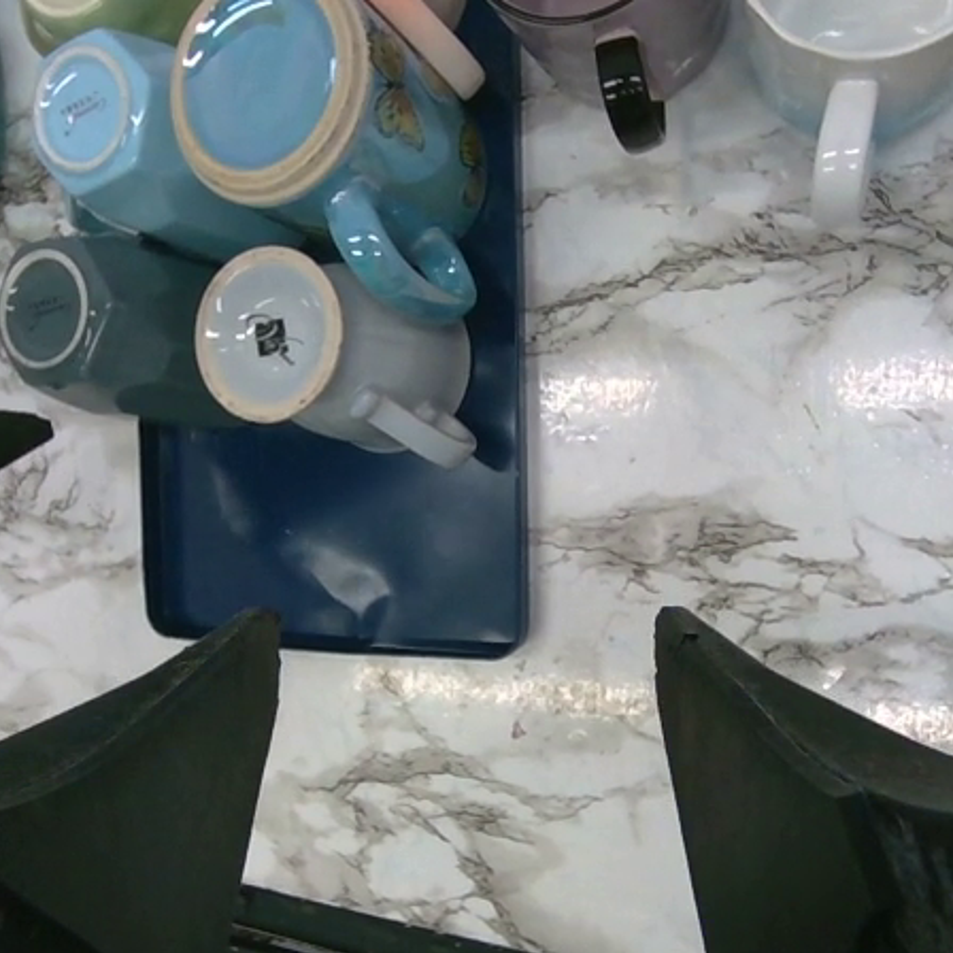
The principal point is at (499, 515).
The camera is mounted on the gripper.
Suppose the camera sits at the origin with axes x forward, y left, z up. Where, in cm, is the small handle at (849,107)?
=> (25.6, -10.9, 12.6)
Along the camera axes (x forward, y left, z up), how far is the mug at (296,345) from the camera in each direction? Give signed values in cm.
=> (31.9, 7.7, 6.5)
